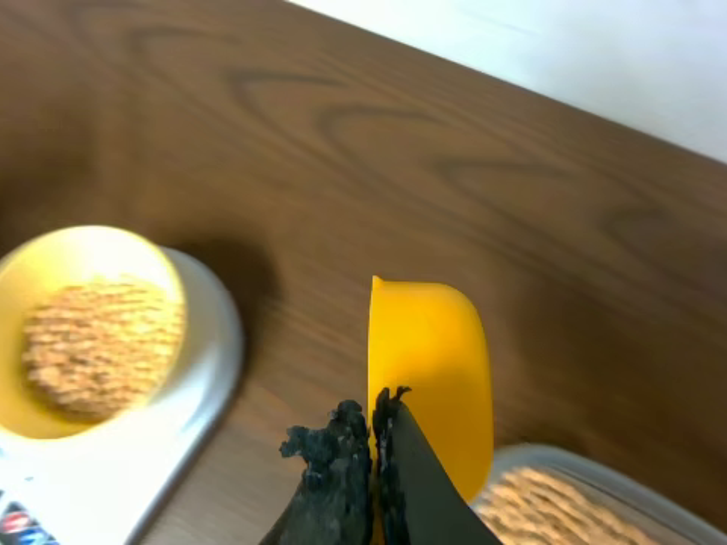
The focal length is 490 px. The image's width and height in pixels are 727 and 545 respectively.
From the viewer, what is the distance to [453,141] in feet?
1.31

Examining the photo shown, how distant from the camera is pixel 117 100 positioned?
16.59 inches

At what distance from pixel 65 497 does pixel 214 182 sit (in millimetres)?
236

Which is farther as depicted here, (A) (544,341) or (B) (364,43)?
(B) (364,43)

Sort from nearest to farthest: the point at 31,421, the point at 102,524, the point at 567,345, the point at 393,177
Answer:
the point at 31,421
the point at 102,524
the point at 567,345
the point at 393,177

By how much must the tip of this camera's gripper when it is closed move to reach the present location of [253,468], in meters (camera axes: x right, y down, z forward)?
(-0.068, 0.089, 0.214)

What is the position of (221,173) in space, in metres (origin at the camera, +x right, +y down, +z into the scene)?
(-0.113, -0.079, 0.391)

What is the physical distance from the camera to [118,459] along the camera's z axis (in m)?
0.29

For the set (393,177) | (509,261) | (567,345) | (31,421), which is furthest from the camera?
(393,177)

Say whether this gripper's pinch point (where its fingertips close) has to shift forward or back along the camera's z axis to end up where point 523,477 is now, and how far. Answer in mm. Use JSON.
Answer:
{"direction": "forward", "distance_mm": 152}

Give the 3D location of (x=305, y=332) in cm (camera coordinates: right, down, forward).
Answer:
(-4.0, 4.1, 34.1)

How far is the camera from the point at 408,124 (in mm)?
407

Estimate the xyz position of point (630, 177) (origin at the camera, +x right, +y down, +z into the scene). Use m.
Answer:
(0.209, -0.074, 0.385)

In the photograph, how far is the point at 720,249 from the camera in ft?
1.19

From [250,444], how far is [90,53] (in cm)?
38.2

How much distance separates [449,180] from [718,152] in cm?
21.4

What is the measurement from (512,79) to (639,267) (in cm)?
18.9

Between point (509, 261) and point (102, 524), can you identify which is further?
point (509, 261)

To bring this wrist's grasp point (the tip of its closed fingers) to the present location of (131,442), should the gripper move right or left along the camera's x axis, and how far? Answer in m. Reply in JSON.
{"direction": "left", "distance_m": 0.134}

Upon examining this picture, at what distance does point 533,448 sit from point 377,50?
354mm

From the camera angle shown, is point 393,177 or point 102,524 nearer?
point 102,524

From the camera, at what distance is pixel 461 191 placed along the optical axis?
382 mm

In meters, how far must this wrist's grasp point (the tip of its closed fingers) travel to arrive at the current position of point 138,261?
0.23

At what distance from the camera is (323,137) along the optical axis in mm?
404

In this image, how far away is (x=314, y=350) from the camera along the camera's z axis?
0.34m

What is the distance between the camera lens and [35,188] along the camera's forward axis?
0.39 m

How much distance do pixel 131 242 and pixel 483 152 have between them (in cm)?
27.0
